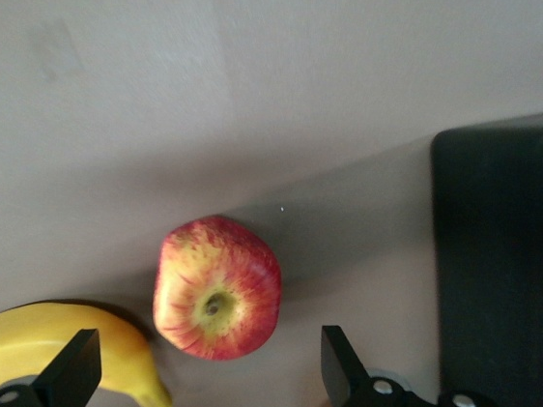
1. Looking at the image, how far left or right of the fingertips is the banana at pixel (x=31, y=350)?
10.5 cm left
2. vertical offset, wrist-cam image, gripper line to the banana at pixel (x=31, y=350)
2.9 cm down
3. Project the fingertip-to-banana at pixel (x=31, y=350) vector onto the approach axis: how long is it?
approx. 4.1 cm
